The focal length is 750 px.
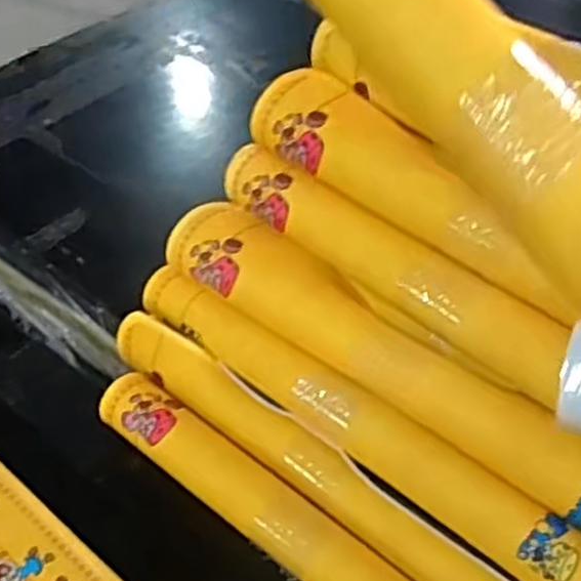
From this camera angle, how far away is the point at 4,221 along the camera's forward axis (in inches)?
39.77

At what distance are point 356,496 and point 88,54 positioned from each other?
3.396 feet

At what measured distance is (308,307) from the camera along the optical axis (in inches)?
27.24

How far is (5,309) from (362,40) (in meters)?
0.610

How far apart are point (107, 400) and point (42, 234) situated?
1.136 feet

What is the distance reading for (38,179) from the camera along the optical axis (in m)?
1.105

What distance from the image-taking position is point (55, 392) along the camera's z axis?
2.561 ft

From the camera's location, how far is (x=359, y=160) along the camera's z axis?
69.2 cm

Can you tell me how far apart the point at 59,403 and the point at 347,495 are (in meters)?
0.326

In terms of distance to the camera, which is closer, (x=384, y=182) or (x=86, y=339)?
(x=384, y=182)

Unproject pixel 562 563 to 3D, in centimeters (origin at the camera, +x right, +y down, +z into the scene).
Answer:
(20.1, 20.3, 54.2)

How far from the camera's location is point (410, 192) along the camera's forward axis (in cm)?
67.2

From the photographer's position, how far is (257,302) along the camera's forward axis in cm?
70.2

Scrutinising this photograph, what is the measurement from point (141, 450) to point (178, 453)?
4.9 cm

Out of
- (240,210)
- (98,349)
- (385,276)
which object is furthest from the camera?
(98,349)

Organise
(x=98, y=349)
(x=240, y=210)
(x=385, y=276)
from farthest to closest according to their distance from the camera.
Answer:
1. (x=98, y=349)
2. (x=240, y=210)
3. (x=385, y=276)

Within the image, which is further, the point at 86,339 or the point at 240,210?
the point at 86,339

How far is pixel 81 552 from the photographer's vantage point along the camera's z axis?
2.088 feet

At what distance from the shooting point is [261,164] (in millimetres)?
730

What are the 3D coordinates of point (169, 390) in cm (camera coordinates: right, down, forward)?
(-12.3, 10.3, 74.5)

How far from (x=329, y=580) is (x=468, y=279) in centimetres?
27.6

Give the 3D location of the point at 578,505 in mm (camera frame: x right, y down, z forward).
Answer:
(212, 160, 547)

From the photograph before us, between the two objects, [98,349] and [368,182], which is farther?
[98,349]
